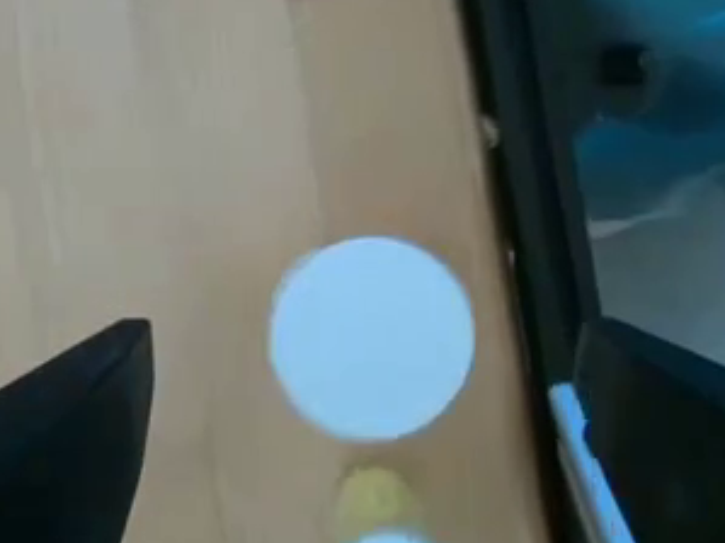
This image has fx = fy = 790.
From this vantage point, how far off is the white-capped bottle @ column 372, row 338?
about 0.178 m
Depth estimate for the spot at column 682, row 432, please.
about 0.085 m
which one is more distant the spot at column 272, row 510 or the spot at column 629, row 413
the spot at column 272, row 510
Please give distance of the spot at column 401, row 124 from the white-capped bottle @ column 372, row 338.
about 0.087 m
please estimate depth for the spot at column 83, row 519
about 0.081 m
